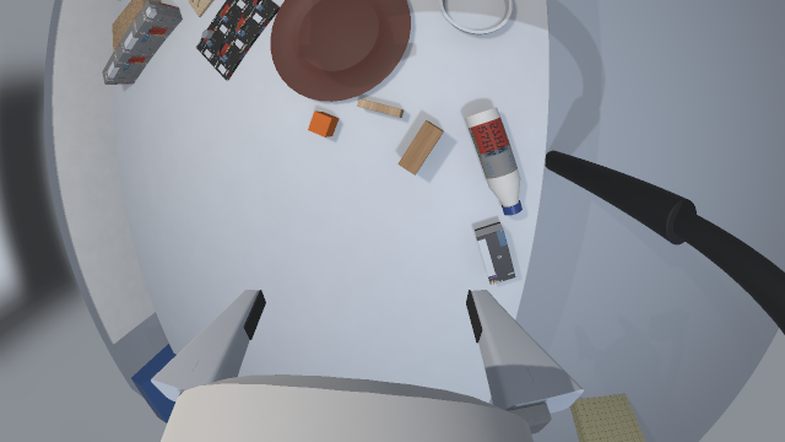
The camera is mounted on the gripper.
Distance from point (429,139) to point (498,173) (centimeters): 11 cm
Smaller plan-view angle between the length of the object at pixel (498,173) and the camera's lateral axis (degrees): 68 degrees
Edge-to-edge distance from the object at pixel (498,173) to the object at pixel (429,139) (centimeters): 3 cm
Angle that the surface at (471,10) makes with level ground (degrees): 0 degrees
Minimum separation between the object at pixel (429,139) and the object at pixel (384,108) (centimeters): 4 cm
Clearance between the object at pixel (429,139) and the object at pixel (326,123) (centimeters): 12 cm
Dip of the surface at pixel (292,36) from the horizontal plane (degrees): 16 degrees
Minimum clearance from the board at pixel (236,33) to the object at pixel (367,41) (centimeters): 1 cm
